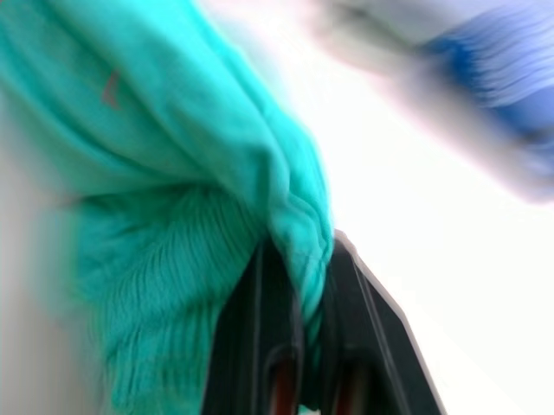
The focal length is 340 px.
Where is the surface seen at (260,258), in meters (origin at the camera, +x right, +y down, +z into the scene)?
(-0.003, 0.011, 0.068)

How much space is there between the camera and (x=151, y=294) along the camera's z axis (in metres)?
0.102

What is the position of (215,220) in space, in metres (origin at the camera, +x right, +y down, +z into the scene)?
(-0.018, 0.005, 0.102)

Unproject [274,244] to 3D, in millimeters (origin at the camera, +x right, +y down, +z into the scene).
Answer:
(-1, 8, 70)

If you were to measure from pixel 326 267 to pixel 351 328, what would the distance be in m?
0.012

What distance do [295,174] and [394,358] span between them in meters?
0.040

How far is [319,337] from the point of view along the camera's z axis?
64 millimetres

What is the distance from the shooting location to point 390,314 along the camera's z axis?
0.065m

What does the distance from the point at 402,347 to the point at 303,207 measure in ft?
0.106

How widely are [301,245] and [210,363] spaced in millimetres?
27

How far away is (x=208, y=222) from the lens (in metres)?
0.104

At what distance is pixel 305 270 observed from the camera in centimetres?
6.6

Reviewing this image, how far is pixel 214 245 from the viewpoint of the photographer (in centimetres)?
10.0

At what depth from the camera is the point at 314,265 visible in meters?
0.067

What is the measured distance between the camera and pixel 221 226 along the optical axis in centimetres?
10.0

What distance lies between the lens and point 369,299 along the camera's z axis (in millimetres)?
65

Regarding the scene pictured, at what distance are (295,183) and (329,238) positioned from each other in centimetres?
1.3
